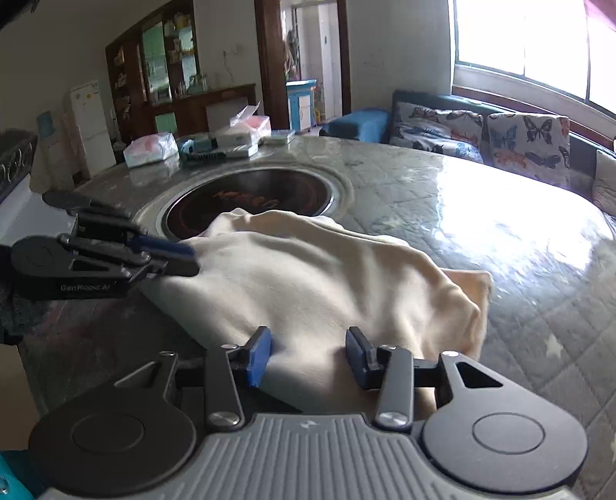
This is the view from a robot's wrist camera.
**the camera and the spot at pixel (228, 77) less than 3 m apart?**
Yes

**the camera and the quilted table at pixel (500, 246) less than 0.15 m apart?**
No

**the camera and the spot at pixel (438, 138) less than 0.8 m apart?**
No

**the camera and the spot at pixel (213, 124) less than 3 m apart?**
Yes

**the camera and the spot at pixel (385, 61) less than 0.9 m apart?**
No

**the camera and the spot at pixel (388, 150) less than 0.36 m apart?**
No

